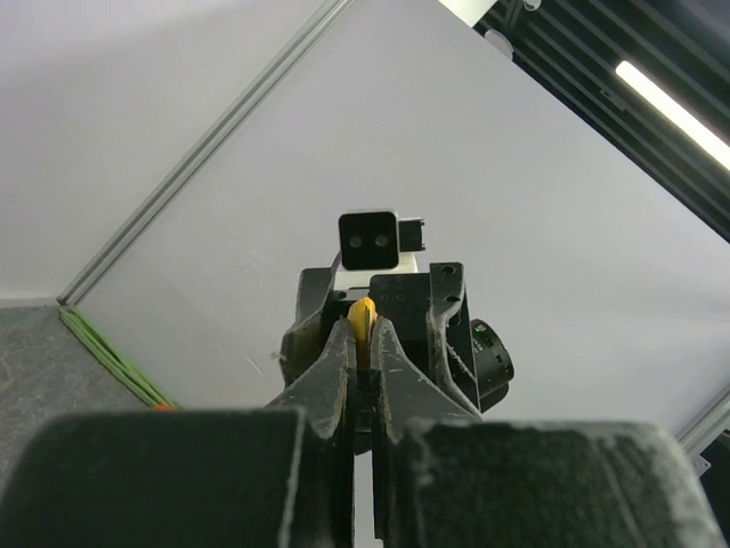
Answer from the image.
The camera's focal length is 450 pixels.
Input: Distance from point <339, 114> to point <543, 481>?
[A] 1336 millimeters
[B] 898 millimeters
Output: B
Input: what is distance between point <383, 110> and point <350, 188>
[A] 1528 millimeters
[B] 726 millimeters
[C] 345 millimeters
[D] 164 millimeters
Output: D
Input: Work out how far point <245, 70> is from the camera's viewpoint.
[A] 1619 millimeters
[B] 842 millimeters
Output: B
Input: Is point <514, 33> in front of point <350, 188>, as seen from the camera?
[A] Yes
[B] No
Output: B
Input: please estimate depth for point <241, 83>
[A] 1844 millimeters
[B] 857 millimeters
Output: B
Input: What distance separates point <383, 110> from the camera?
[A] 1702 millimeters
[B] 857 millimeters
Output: B
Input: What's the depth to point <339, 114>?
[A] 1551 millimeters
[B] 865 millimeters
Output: B
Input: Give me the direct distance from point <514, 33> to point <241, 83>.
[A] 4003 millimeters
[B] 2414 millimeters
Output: B
